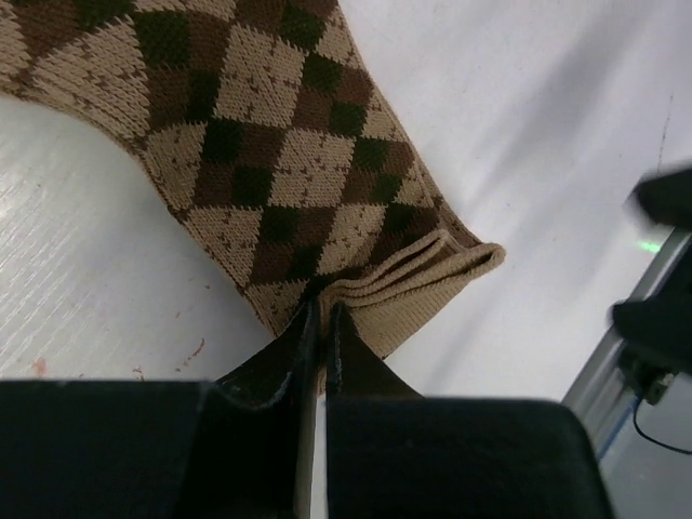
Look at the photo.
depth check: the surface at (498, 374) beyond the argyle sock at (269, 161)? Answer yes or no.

yes

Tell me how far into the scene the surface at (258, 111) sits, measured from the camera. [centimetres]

about 11.9 centimetres

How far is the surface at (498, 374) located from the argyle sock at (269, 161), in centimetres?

about 17.0 centimetres

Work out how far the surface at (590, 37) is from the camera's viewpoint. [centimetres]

about 19.7 centimetres

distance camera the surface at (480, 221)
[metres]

about 0.190 metres

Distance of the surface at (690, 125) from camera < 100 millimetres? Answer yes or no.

no

